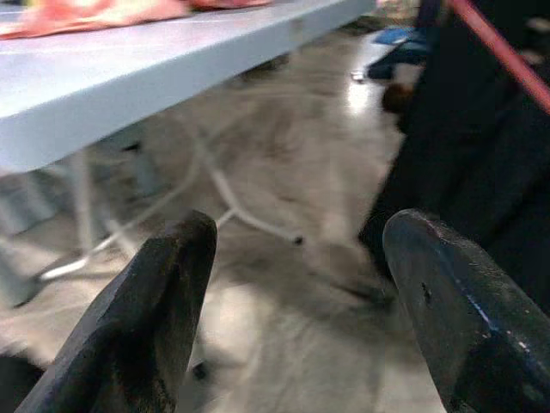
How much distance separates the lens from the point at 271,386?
813 millimetres

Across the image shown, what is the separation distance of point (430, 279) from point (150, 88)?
10.82 inches

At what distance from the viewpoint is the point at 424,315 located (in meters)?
0.078

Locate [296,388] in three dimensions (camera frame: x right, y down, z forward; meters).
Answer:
(0.039, 0.419, 0.811)

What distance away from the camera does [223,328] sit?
2.991 ft

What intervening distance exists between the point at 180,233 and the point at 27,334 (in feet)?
3.454

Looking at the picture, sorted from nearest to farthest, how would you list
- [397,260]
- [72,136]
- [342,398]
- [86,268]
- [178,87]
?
[397,260]
[72,136]
[178,87]
[342,398]
[86,268]

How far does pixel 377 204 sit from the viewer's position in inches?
37.66

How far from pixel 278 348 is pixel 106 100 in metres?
0.762

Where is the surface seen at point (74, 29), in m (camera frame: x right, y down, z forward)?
(-0.224, -0.194, 0.379)

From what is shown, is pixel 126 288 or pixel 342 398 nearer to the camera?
pixel 126 288

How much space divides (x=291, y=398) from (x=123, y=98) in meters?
0.756

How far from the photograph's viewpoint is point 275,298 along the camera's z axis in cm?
98.0

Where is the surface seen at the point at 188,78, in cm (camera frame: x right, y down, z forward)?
(-8.1, -11.5, 31.2)

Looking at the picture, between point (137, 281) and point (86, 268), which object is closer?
point (137, 281)

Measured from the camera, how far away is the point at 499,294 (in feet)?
0.197

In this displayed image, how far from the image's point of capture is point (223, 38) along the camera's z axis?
1.131 feet

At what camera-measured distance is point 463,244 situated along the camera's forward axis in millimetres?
73

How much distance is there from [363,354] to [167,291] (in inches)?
35.70

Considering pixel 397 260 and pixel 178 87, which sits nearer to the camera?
pixel 397 260

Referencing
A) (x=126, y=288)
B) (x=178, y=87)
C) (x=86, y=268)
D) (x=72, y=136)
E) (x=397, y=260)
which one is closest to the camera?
(x=126, y=288)

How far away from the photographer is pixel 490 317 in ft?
0.186

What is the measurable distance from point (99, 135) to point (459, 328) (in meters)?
0.268
